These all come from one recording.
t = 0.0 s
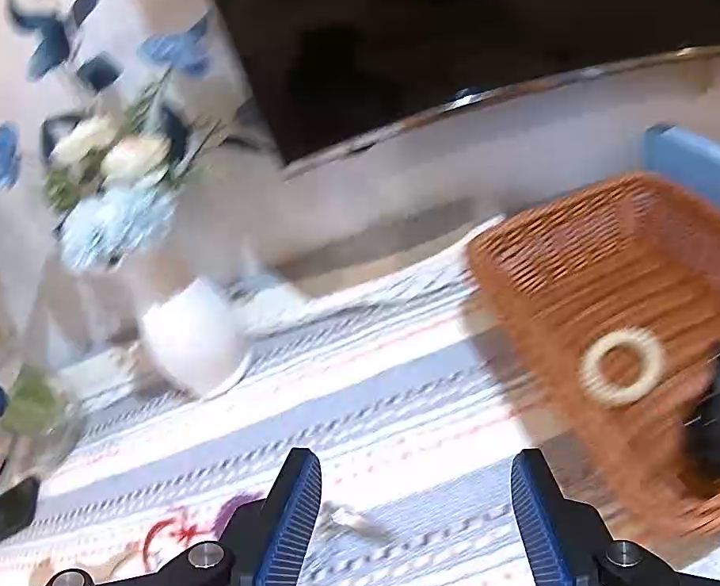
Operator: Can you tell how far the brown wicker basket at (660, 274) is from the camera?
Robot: 0.333 m
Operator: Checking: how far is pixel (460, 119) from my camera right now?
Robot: 0.473 m
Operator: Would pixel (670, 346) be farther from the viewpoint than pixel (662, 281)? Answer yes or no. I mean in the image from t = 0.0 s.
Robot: no
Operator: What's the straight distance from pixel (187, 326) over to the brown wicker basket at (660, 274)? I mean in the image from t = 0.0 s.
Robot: 0.402 m
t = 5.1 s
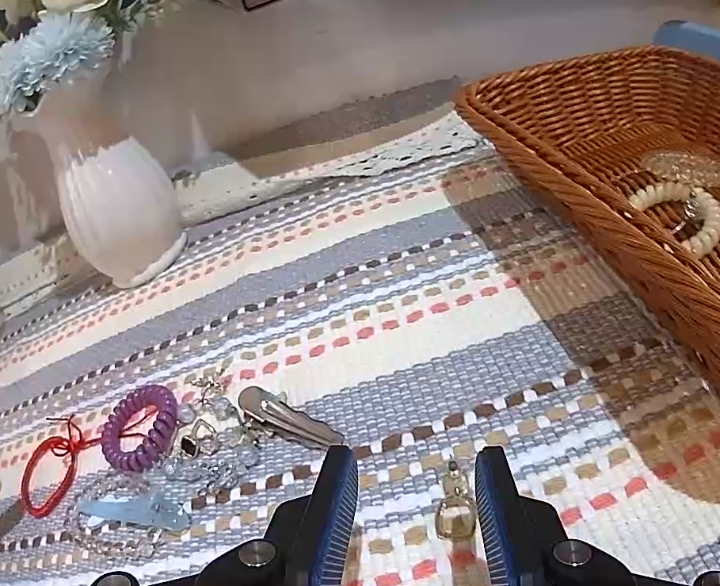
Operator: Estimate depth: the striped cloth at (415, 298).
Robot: 0.249 m
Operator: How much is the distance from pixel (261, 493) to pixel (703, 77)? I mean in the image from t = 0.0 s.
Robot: 0.642 m
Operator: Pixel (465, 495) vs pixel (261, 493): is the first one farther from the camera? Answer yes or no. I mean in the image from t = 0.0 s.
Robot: no
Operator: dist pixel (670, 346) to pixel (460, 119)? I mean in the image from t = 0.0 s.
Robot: 0.308 m
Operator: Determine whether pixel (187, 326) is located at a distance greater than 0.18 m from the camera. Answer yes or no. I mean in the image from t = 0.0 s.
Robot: yes
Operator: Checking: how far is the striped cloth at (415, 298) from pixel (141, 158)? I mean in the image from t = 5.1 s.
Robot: 0.241 m
